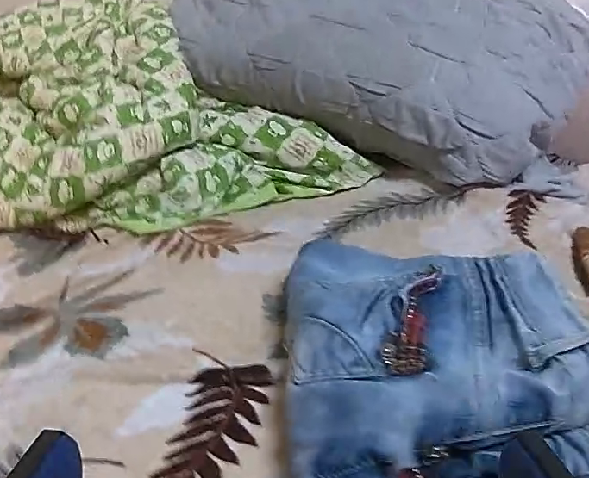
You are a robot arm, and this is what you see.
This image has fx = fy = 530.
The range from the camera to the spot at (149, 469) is 12.4 inches.
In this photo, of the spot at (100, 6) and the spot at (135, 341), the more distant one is the spot at (100, 6).
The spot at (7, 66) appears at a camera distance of 25.7 inches.
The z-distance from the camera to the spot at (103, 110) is 23.2 inches.
